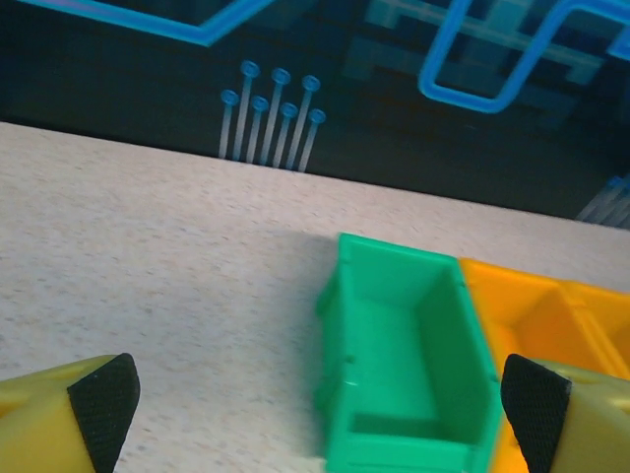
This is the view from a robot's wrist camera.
Operator: Ranking the green bin at (409,355) and the spot at (503,326) by distance from the camera, which comes out farther?
Robot: The spot at (503,326)
Operator: Depth-wise, the spot at (583,221) or the spot at (211,358): which comes first?
Robot: The spot at (211,358)
Operator: What depth would a depth sensor at the camera report for the spot at (241,144)?
Robot: About 20.1 inches
Operator: what is distance between the green bin at (409,355) and the spot at (241,144)
Robot: About 13.2 inches
Operator: Judging from the image, how far is the spot at (281,286) from the spot at (583,221)?
Robot: About 22.9 inches
Operator: Can you tell how far the spot at (4,164) is from the camera?
Robot: About 15.9 inches
Operator: What's the depth to the spot at (118,256)?
Robot: About 14.2 inches
Operator: i need the depth for the spot at (281,286)
Robot: About 15.2 inches
